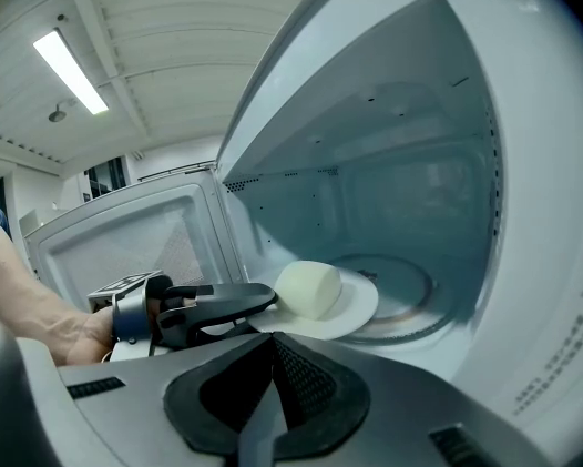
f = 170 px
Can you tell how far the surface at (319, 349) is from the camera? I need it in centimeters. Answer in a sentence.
The z-distance from the camera to the surface at (319, 349) is 7.4 cm.
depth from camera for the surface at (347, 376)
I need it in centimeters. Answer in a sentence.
The distance between the lens and the surface at (347, 376) is 5.2 cm.
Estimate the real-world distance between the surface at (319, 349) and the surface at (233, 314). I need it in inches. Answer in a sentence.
The distance from the surface at (319, 349) to the surface at (233, 314) is 2.9 in.
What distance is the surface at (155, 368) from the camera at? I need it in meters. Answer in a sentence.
The camera sees the surface at (155, 368) at a depth of 0.042 m.
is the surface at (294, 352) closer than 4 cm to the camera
no
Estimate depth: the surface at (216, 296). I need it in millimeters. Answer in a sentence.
The surface at (216, 296) appears at a camera distance of 116 mm.
